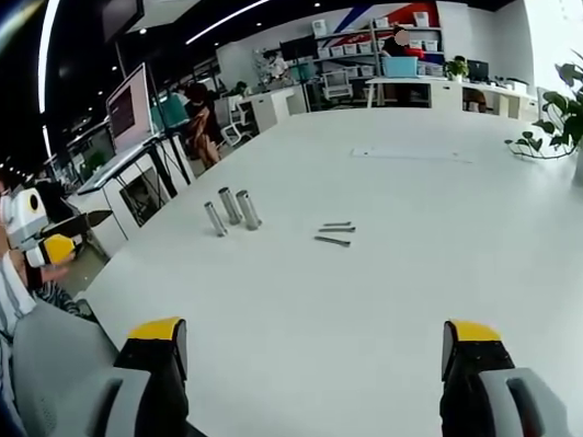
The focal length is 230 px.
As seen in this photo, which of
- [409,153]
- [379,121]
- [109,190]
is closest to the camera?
[409,153]

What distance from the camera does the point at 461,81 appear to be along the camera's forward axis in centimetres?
205.9

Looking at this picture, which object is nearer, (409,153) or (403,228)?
(403,228)

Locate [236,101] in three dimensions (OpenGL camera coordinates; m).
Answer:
(-0.874, 1.816, -3.224)

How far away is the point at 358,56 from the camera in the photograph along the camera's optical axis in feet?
13.661

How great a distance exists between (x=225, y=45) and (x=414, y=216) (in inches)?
260.75

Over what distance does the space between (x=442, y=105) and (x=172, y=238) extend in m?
2.944

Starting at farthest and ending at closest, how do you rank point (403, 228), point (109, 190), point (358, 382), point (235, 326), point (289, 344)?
point (109, 190) > point (403, 228) > point (235, 326) > point (289, 344) > point (358, 382)

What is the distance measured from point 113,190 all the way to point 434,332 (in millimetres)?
2158

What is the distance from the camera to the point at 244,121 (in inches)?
137.97

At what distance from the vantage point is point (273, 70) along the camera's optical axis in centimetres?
396.6

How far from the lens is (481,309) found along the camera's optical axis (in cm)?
16.4

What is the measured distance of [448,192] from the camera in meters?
0.329

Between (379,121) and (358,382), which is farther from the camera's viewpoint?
(379,121)

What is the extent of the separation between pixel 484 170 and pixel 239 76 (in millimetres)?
6245

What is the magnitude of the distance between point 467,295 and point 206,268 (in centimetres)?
34.0

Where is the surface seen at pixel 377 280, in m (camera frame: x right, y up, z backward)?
(0.094, -0.069, -0.238)

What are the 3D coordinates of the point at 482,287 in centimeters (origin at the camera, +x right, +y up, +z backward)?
(20.8, -7.5, -18.2)

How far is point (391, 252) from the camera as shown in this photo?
0.870 feet

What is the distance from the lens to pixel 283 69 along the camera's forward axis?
388.0 centimetres

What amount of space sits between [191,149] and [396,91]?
10.032 feet

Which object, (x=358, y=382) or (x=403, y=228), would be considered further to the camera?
(x=403, y=228)

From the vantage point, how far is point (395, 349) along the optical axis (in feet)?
0.557
